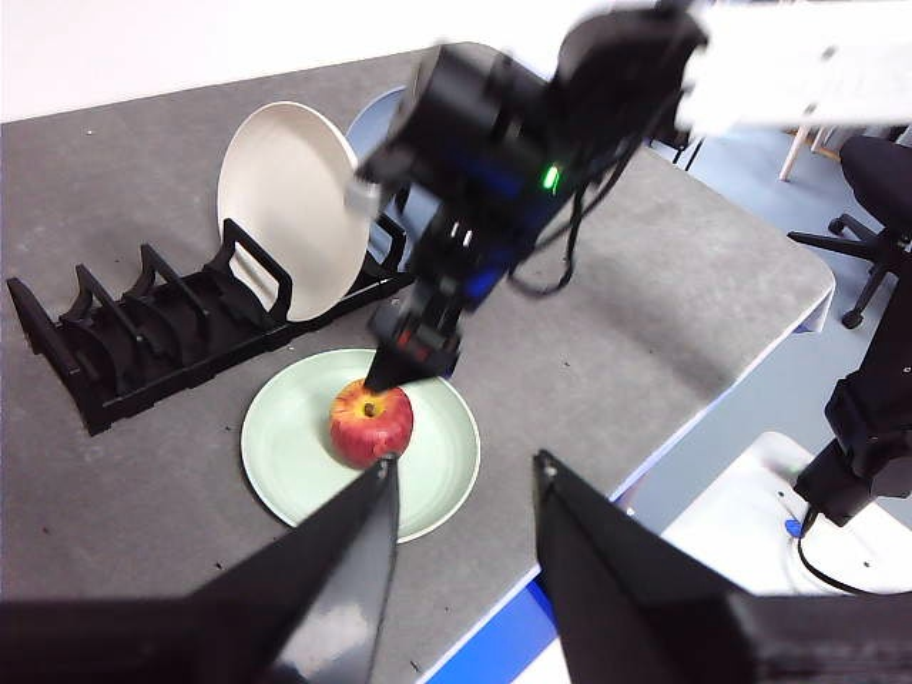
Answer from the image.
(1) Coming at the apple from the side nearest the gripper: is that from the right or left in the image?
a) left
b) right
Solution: b
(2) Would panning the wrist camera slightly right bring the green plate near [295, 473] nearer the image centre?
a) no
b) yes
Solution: a
